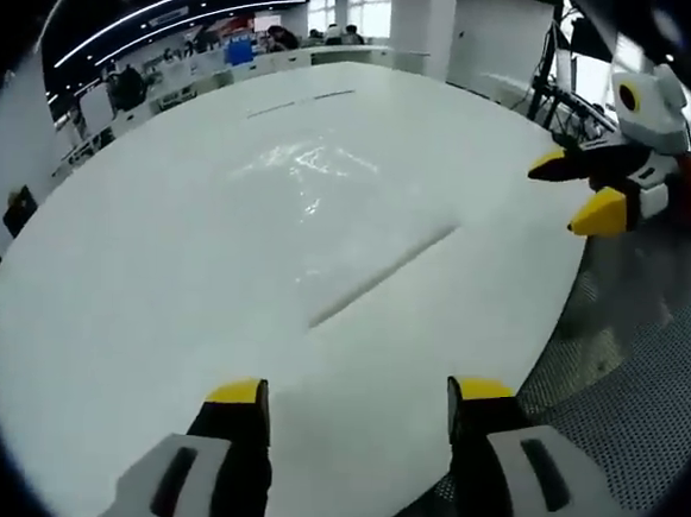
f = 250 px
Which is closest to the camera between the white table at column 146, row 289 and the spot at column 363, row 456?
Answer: spot at column 363, row 456
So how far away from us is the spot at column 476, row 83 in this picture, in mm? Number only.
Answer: 3390
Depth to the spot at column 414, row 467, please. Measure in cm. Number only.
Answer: 10.1
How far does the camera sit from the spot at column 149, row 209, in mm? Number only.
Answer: 250
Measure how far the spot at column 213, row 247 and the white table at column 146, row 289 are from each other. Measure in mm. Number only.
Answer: 80
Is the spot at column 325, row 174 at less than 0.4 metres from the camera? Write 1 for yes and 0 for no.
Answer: 1
